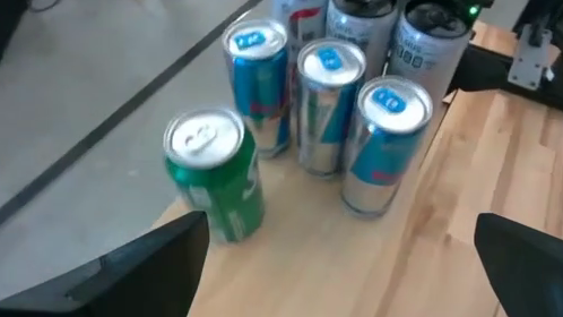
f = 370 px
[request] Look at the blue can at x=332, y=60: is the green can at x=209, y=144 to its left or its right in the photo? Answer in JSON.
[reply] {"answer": "left"}
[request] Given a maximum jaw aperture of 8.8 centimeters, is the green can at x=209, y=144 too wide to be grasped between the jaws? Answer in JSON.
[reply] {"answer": false}
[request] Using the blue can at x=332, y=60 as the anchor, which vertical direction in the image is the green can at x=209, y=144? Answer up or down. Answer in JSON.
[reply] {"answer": "down"}
